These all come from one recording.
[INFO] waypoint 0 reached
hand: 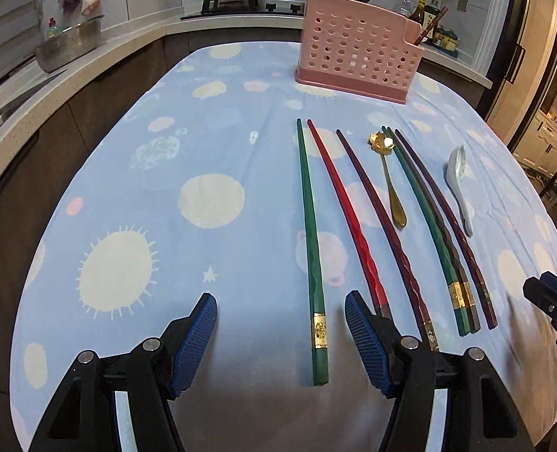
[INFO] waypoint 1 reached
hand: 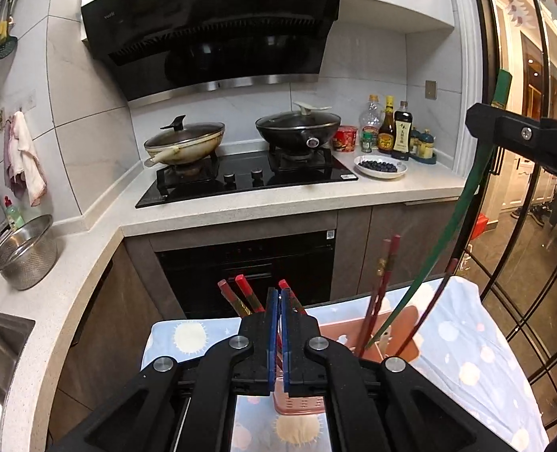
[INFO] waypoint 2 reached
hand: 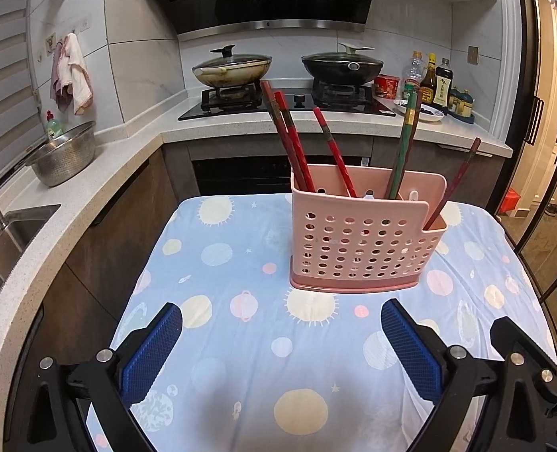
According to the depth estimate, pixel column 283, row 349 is 24.7 centimeters from the camera.
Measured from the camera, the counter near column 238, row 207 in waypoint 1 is 67.3 centimeters away.
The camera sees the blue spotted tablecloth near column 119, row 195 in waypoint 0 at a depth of 17.2 centimeters.
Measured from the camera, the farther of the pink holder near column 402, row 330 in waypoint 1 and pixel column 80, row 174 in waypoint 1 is pixel column 80, row 174 in waypoint 1.
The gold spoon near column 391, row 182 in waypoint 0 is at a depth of 20.1 centimeters.
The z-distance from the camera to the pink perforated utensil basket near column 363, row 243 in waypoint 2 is 24.8 centimeters.
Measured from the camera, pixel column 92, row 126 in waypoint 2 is 52.5 centimeters away.
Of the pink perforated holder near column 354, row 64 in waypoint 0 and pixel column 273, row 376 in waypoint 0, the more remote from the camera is the pink perforated holder near column 354, row 64 in waypoint 0.
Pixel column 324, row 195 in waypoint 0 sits 18.4 centimeters from the camera.
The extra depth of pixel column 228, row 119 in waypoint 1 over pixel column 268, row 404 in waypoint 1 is 78.9 centimeters.
